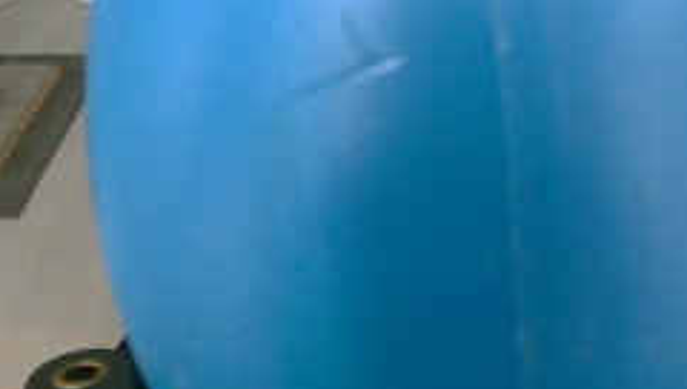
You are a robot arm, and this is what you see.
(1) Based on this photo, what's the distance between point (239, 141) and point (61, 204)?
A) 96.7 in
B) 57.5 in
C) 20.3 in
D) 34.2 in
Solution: B)
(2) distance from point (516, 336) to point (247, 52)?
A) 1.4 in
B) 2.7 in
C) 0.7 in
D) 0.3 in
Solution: A)
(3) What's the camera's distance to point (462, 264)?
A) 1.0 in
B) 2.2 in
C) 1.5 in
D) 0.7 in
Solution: B)
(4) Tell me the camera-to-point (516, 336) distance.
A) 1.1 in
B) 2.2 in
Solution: B)
